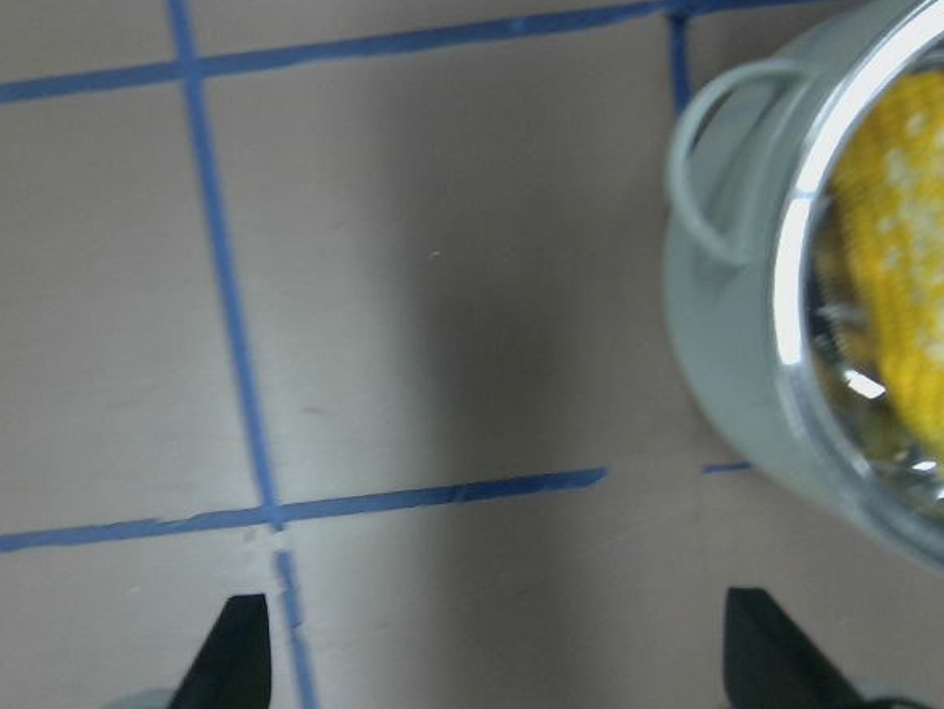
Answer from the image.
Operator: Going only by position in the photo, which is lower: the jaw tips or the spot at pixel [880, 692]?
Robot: the spot at pixel [880, 692]
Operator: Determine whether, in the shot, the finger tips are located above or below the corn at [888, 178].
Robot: below
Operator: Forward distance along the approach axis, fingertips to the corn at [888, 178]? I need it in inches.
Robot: roughly 5.9 inches
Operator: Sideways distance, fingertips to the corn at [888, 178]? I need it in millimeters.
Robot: right 167 millimeters
